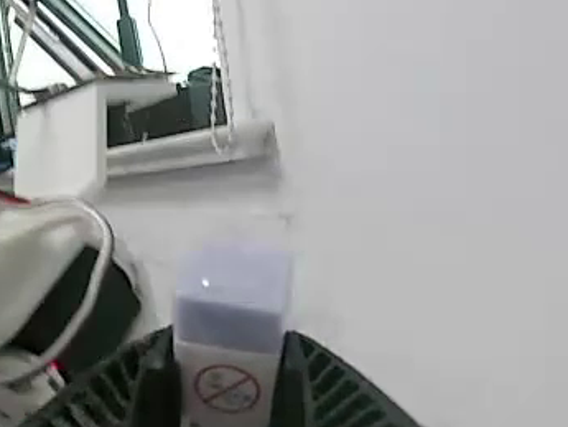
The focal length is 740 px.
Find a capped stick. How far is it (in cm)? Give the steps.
Pixel: (226, 421)
Endpoints: (184, 393), (272, 401)
Size in pixels = sqrt((272 - 184)^2 + (401 - 393)^2) = 88 px
Real size ≈ 1.5 cm
Distance = focal length * real size / size in pixels = 740 * 1.5 / 88 = 12.6 cm
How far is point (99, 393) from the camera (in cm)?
10.7
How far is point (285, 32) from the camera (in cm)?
64.7
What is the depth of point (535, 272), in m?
0.48
